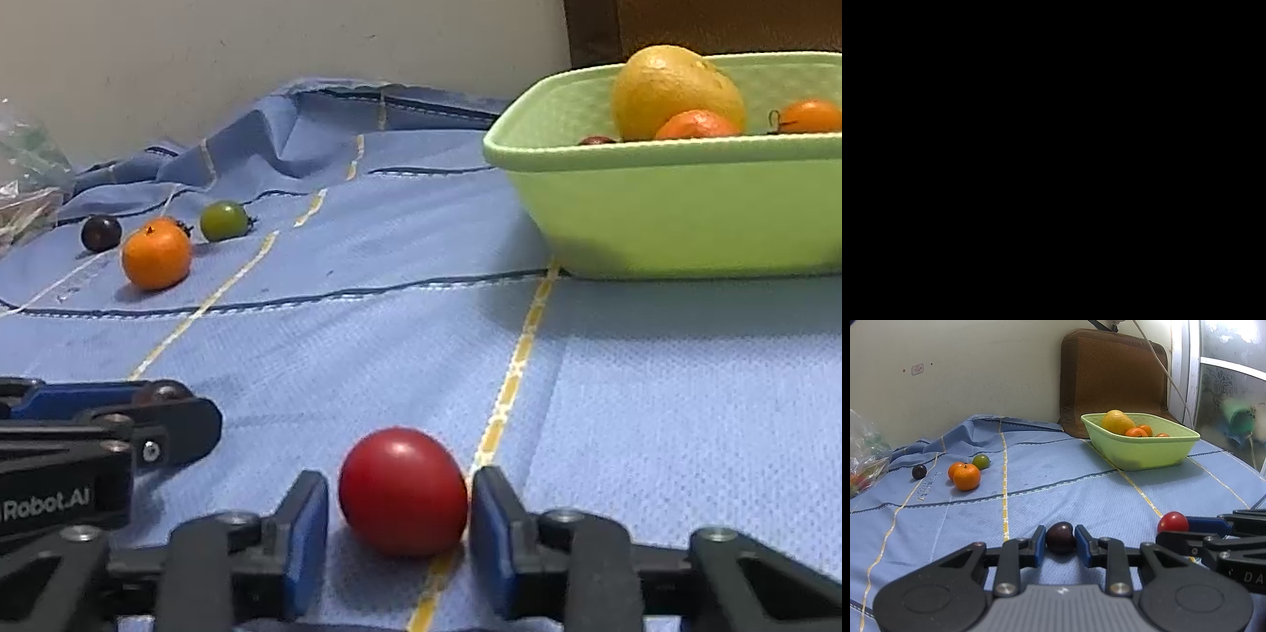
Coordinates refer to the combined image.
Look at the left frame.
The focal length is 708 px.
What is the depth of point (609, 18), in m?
0.448
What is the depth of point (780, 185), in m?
0.195
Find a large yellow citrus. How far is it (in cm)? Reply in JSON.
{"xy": [679, 93], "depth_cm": 28.2}
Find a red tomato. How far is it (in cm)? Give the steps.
Location: (405, 493)
Edges: (403, 426), (403, 559)
Size in the image = 559 − 426 = 133 px
Actual size ≈ 2.8 cm
Distance = focal length × actual size ÷ size in the image = 708 × 2.8 ÷ 133 = 14.9 cm
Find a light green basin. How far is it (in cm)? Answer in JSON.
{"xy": [717, 206], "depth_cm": 20.9}
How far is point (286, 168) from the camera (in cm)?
51.2
